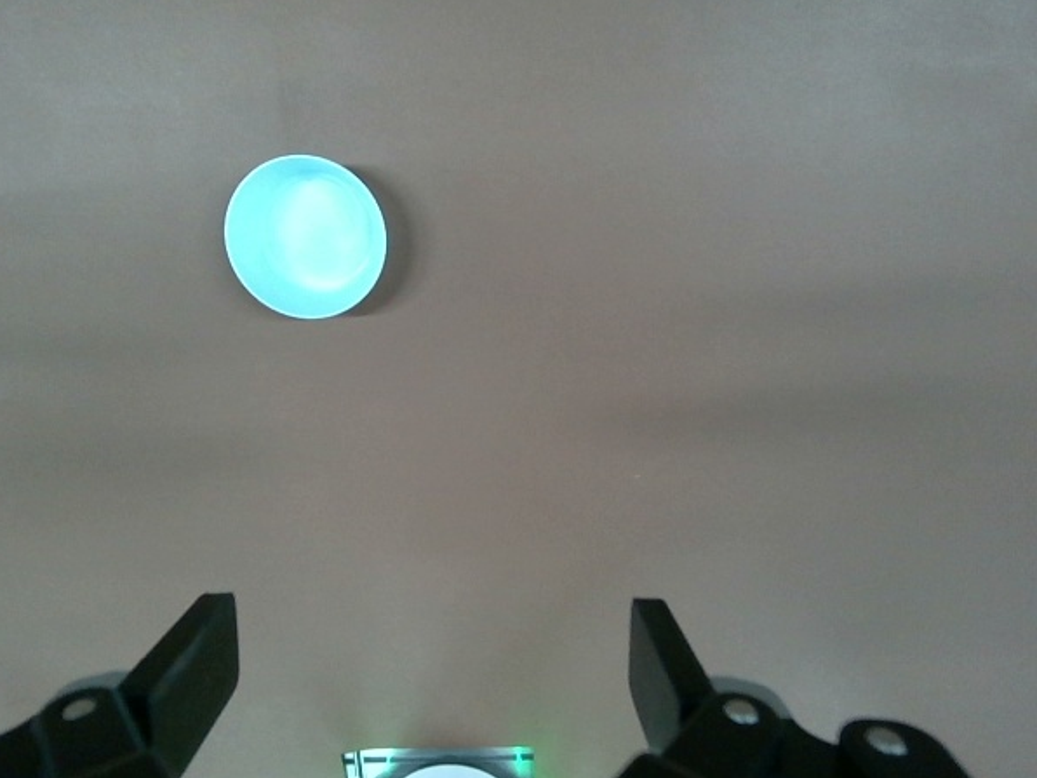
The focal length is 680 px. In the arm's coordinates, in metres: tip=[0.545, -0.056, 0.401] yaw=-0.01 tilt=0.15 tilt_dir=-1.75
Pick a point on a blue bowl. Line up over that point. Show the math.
Blue bowl: pixel (303, 221)
Where the gripper would land: (478, 310)
Error right in the picture ≈ -0.137 m
Error up in the picture ≈ 0.075 m
Picture right, in the arm's axes = (cos(yaw), sin(yaw)) = (cos(-0.01), sin(-0.01)) = (1.000, -0.010)
Picture up, in the arm's axes = (-sin(yaw), cos(yaw)) = (0.010, 1.000)
Move = error right * picture right + error up * picture up = -0.137 * (1.000, -0.010) + 0.075 * (0.010, 1.000) = (-0.136, 0.076) m
New position = tip + move = (0.545, -0.056) + (-0.136, 0.076) = (0.409, 0.020) m
Length of the move = sqrt((-0.136)^2 + 0.076^2) = 0.156 m
Already lined up (within 0.02 m)? 0.156 >= 0.02, so no
